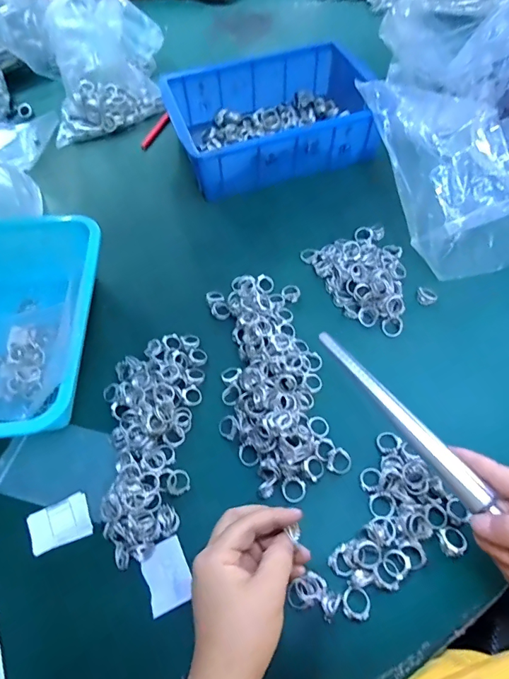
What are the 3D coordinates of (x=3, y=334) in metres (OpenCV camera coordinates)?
(-0.294, -0.005, 0.495)

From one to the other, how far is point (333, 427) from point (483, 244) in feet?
1.071

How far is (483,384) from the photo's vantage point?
46.8 centimetres

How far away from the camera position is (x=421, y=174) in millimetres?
543

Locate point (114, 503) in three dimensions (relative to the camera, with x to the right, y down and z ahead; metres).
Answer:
(-0.126, 0.147, 0.378)

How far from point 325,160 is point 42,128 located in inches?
18.52

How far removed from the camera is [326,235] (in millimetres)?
566

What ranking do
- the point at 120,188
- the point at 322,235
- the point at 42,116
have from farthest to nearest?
the point at 42,116 > the point at 120,188 > the point at 322,235

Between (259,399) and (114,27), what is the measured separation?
0.612 metres

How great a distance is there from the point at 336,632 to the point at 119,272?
1.486 feet

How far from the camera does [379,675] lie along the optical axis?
324mm

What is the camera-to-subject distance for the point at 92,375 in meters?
0.468

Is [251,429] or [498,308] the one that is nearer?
[251,429]

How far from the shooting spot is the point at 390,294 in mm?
485

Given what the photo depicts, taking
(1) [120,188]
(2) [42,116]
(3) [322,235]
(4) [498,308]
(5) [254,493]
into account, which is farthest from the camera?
(2) [42,116]

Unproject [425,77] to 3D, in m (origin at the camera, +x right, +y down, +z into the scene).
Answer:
(0.271, -0.416, 0.670)

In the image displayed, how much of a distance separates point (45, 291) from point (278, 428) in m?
0.340

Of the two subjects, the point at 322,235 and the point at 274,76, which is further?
the point at 274,76

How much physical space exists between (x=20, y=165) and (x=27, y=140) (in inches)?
2.89

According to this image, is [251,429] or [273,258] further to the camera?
[273,258]

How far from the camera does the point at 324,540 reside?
37.5 centimetres

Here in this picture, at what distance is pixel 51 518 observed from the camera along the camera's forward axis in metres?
0.392

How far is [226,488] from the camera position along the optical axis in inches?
15.91
